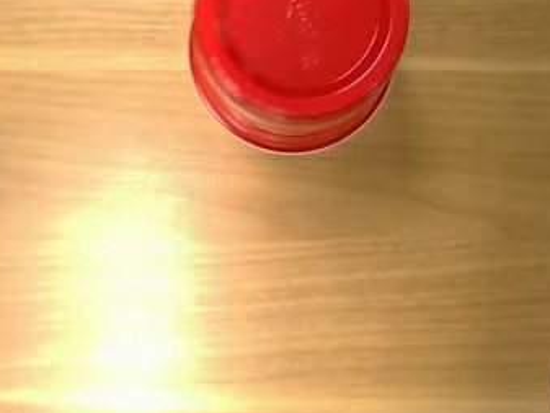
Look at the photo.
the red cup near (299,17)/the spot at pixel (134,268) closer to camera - the red cup near (299,17)
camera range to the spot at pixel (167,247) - 0.30m
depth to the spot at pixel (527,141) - 0.30m
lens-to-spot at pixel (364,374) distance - 0.31m
